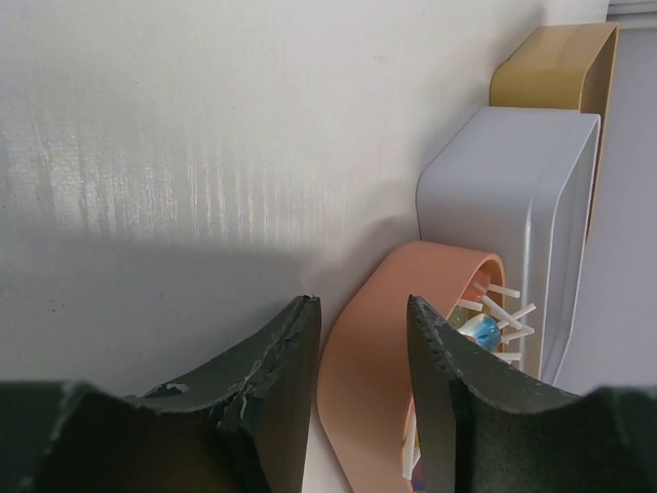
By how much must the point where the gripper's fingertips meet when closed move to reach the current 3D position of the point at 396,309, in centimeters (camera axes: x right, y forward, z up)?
(1.4, 1.5, -0.3)

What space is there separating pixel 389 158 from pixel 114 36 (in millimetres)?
119

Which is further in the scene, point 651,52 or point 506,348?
point 651,52

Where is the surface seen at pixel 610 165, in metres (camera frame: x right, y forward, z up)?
(0.404, 0.604, 0.116)

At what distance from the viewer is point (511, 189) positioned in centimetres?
19.1

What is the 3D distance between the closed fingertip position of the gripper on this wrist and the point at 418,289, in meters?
0.03

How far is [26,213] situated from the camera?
0.09m

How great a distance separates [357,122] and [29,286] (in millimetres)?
117

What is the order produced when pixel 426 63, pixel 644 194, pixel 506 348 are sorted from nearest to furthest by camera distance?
pixel 426 63 → pixel 506 348 → pixel 644 194

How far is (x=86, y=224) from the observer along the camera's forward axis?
9.9cm

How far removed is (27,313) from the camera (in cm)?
9.3

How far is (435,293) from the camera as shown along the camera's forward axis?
0.541ft

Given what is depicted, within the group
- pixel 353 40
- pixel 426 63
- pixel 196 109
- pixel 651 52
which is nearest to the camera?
pixel 196 109

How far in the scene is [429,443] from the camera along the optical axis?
3.64 inches

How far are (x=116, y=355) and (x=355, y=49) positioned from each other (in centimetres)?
12.4

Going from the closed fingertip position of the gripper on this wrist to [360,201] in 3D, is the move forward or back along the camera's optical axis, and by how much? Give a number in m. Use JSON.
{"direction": "forward", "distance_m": 0.032}

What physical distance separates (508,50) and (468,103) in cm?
7.1

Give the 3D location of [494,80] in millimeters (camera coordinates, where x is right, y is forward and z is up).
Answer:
(102, 265, 101)

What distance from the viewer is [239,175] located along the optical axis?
0.13 metres

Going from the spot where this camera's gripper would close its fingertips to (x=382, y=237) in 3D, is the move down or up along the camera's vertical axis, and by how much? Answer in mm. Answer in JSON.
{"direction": "up", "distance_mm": 24}

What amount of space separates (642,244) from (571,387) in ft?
0.87

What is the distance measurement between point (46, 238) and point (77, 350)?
1.03 inches

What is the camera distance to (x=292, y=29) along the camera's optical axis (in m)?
0.13

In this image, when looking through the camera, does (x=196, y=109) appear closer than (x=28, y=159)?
No

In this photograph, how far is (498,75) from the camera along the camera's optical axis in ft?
0.87

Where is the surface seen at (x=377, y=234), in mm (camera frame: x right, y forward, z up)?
(22, 196, 5)
